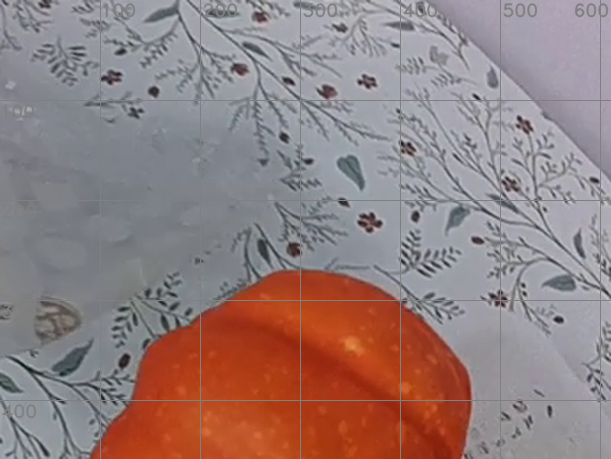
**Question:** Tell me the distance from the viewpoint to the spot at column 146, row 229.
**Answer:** 39.5cm

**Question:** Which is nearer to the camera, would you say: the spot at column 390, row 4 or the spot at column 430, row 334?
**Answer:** the spot at column 430, row 334

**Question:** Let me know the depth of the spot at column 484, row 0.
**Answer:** 54.2cm

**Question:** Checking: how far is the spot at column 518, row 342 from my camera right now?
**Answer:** 27.9cm

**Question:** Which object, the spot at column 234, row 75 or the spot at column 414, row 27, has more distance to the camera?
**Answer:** the spot at column 414, row 27

